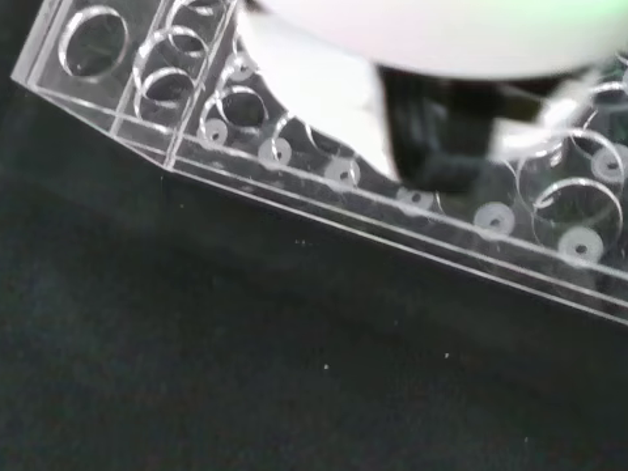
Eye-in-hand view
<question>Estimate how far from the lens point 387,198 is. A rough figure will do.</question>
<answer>233 millimetres</answer>
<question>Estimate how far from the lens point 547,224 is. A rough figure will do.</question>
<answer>216 millimetres</answer>
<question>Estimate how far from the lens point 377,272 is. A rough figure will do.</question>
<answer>232 millimetres</answer>
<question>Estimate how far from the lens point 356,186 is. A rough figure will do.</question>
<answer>237 millimetres</answer>
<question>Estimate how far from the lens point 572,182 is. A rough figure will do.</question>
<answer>216 millimetres</answer>
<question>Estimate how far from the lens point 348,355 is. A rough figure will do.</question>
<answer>230 millimetres</answer>
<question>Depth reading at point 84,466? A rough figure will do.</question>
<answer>248 millimetres</answer>
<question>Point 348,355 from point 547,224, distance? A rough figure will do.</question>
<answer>66 millimetres</answer>
